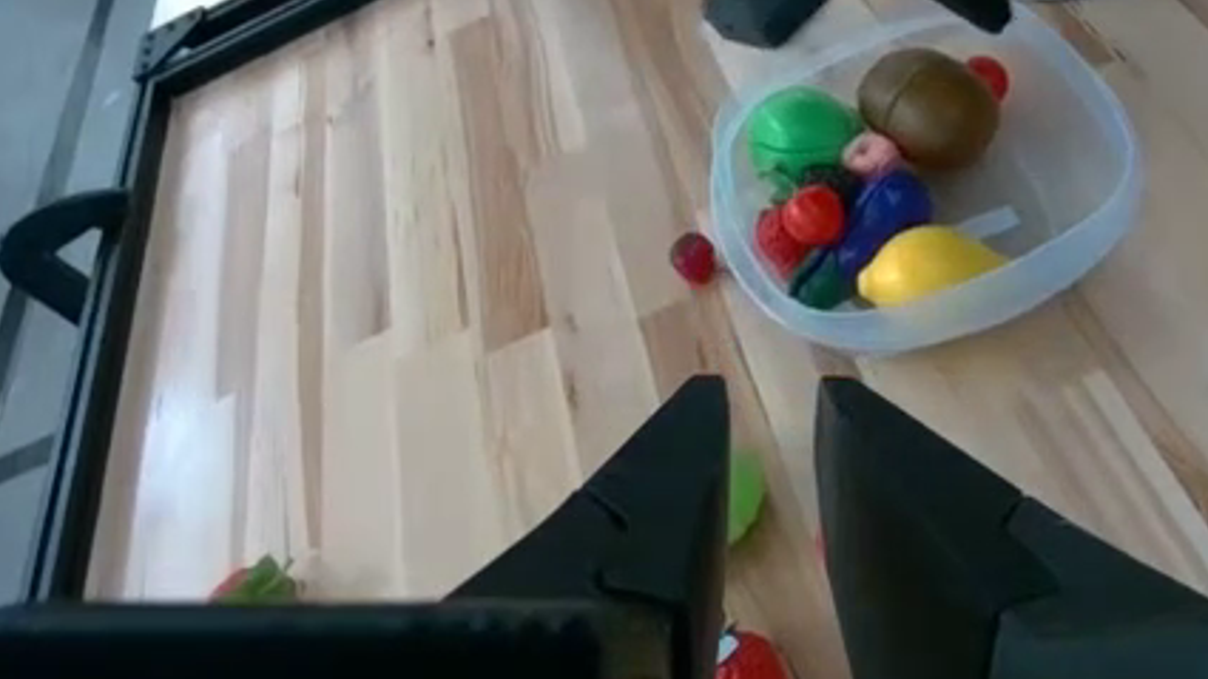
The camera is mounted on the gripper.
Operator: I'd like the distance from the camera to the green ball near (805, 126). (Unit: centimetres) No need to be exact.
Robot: The green ball near (805, 126) sits about 42 centimetres away.
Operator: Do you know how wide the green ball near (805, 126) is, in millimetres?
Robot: Somewhere near 50 millimetres.
